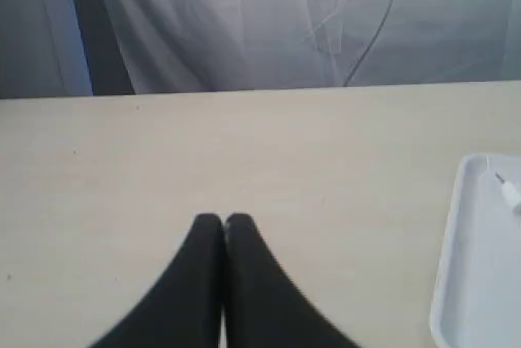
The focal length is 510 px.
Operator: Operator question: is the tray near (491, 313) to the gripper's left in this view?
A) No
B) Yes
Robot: A) No
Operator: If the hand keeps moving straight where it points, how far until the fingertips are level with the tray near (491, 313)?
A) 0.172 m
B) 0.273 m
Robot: A) 0.172 m
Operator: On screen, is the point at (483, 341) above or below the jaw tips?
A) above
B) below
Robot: B) below
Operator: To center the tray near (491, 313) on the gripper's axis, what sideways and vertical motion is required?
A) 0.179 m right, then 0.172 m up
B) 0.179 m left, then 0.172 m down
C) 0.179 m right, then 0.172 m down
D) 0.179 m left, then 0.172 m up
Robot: C) 0.179 m right, then 0.172 m down
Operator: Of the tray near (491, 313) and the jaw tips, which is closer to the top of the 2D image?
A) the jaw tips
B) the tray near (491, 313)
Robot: A) the jaw tips
